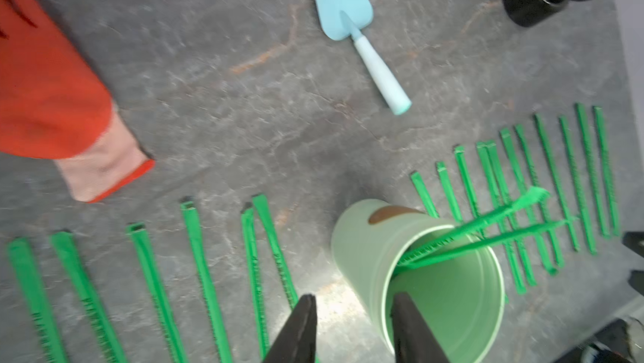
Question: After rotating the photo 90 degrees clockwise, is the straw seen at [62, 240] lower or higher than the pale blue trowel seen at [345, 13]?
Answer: higher

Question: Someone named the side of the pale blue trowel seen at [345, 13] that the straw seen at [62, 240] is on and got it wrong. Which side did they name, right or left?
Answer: right

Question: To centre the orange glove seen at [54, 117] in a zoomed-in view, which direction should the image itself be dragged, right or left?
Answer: right

